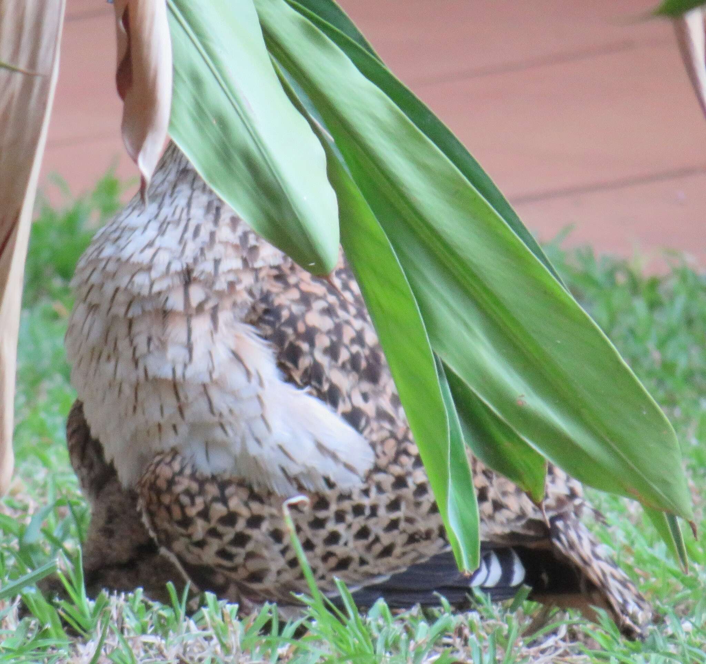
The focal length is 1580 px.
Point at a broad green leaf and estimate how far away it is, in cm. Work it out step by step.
Location: (406, 359)
Edges: (282, 77), (476, 568)
Size in pixels = √((476 − 282)² + (568 − 77)²) = 528 px
True size ≈ 21.0 cm
Depth = focal length × true size / size in pixels = 1580 × 21.0 / 528 = 62.8 cm
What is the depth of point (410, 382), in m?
0.635
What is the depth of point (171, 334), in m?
0.776
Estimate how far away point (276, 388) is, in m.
0.786
